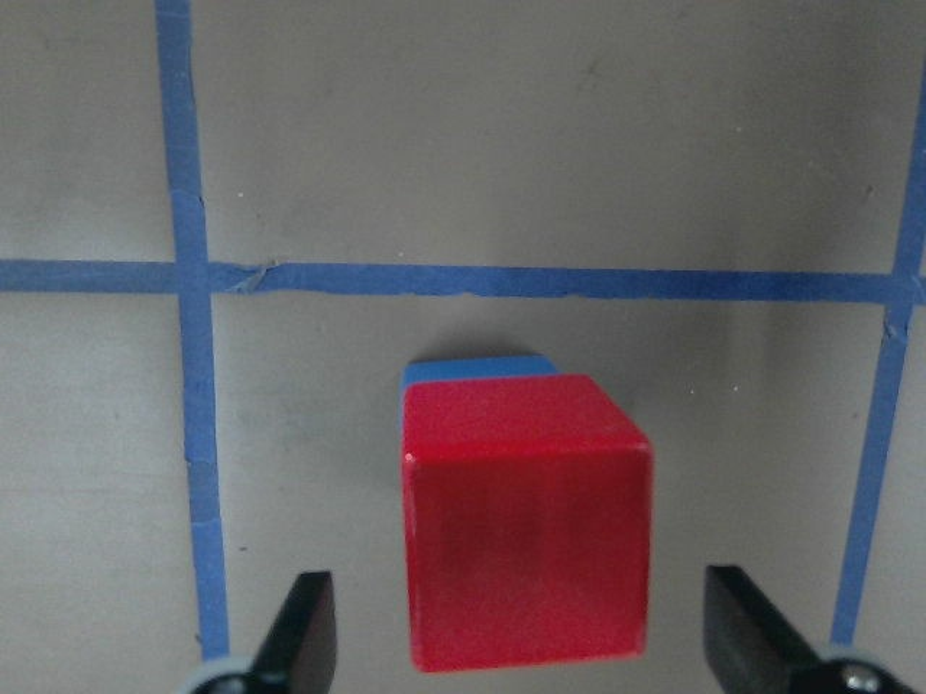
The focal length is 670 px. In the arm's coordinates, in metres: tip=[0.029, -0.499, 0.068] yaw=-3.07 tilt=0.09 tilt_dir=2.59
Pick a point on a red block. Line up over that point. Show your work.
Red block: at (523, 521)
Going straight down, the gripper lands at: (515, 589)
Offset right in the picture ≈ 0.000 m
Offset up in the picture ≈ 0.026 m
Picture right, in the arm's axes = (cos(yaw), sin(yaw)) = (cos(-3.07), sin(-3.07)) = (-0.997, -0.072)
Picture up, in the arm's axes = (-sin(yaw), cos(yaw)) = (0.072, -0.997)
Move = offset right * picture right + offset up * picture up = 0.000 * (-0.997, -0.072) + 0.026 * (0.072, -0.997) = (0.002, -0.026) m
Target = tip + move = (0.029, -0.499) + (0.002, -0.026) = (0.031, -0.525) m
Distance to move = sqrt(0.002^2 + (-0.026)^2) = 0.026 m
Lined up before moving (within 0.02 m)? 0.026 >= 0.02, so no
